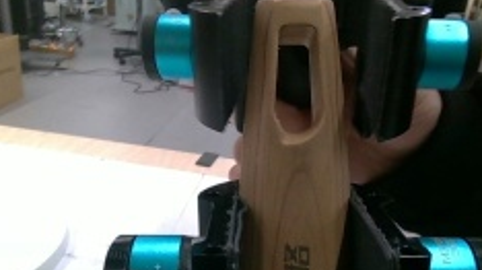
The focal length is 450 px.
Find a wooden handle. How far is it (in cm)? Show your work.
Pixel: (293, 163)
Edges: (247, 222), (342, 223)
Span in pixels = √((342 − 247)² + (223 − 222)²) = 95 px
True span ≈ 1.8 cm
Distance = focal length × true span / span in pixels = 450 × 1.8 / 95 = 8.5 cm
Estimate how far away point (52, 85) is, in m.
2.990
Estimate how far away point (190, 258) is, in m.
0.081
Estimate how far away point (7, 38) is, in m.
2.483
